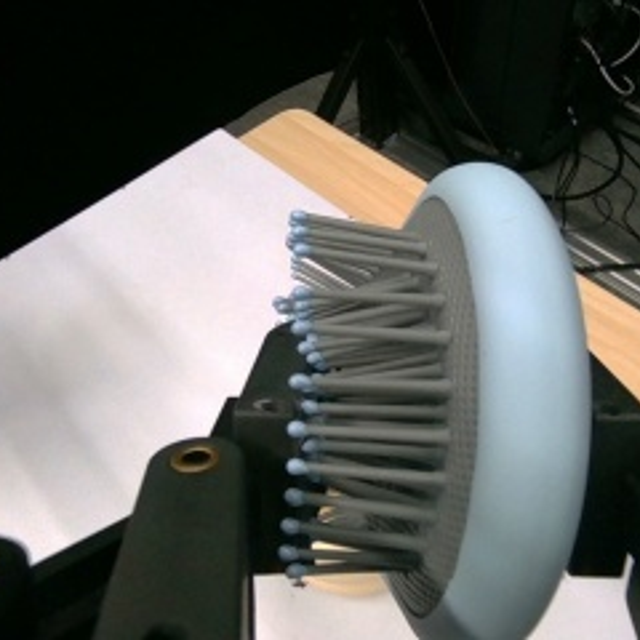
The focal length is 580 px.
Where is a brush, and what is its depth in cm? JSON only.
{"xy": [430, 310], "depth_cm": 8.0}
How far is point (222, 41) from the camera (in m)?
1.168
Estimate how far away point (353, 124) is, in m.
1.659
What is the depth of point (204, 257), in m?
0.515
